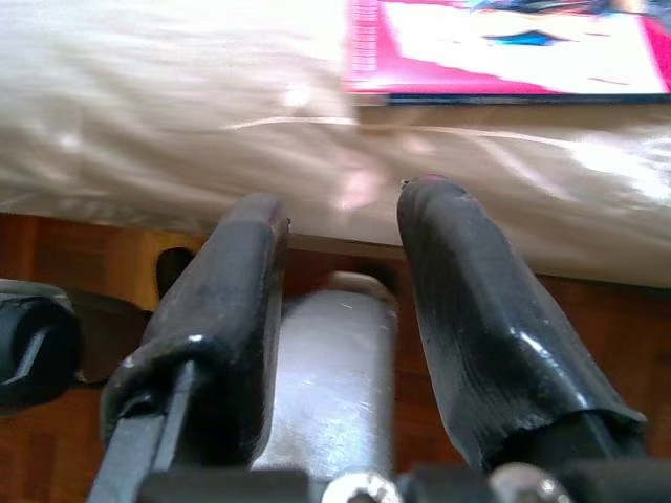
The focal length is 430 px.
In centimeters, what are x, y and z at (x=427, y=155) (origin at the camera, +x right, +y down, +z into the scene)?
(6.1, -5.9, 26.5)

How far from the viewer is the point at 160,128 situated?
275 mm

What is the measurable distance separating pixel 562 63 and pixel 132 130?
276mm

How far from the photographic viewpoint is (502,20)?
0.252 metres

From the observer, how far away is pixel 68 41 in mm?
263

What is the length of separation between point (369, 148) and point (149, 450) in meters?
0.234

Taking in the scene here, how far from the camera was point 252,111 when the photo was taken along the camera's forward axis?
0.266 meters

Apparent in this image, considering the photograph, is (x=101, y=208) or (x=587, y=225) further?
(x=101, y=208)

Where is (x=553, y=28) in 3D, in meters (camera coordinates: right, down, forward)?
(0.135, -0.134, 0.250)

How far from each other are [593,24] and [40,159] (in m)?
0.377

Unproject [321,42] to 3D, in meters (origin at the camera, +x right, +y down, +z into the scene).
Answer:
(-0.007, -0.128, 0.258)

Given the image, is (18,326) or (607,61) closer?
(607,61)

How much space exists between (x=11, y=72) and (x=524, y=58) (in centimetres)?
32.4

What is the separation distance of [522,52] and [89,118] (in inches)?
11.02

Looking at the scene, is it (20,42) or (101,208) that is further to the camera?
(101,208)

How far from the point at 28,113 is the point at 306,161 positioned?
0.187m

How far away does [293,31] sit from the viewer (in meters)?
0.258

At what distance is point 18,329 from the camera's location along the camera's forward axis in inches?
12.09

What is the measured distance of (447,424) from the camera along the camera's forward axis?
73 mm

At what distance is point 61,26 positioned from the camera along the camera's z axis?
0.262 m

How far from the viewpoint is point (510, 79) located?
9.82 inches
